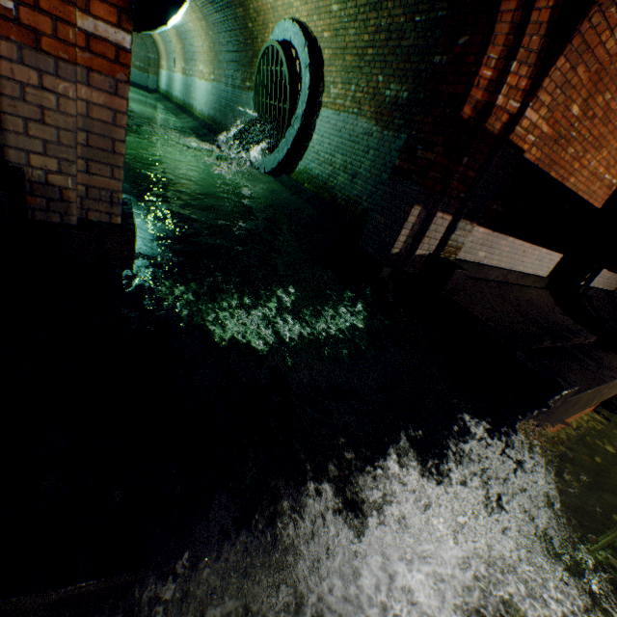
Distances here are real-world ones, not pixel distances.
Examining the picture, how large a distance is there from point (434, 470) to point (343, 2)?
7.62 m

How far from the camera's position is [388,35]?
16.5ft

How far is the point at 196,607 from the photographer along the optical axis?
158 centimetres

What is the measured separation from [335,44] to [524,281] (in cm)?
622

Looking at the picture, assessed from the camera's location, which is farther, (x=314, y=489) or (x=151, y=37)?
(x=151, y=37)

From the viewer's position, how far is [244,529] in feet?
4.57

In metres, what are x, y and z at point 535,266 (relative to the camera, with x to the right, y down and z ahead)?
(4.80, -0.89, 6.52)

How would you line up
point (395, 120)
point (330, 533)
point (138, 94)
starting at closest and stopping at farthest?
point (330, 533), point (395, 120), point (138, 94)

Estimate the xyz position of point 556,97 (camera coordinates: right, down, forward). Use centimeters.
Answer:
(290, -246, 360)

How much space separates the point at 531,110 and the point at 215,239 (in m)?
4.28

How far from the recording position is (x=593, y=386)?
423 centimetres

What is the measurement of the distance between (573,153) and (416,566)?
765 cm

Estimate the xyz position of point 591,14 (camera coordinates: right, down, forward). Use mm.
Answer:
(2739, -2842, 2986)

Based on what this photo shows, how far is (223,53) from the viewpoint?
1227 cm

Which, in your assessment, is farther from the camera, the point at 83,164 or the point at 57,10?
the point at 83,164

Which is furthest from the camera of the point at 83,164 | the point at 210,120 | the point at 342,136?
the point at 210,120

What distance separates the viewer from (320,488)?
2.16 meters

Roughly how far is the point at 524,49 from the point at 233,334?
13.6ft

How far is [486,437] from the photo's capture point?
2586 mm

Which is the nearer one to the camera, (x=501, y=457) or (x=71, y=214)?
(x=71, y=214)

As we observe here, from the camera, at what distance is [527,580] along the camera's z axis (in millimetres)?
6840

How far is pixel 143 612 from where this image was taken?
4.24 ft

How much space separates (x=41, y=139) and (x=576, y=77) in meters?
5.21
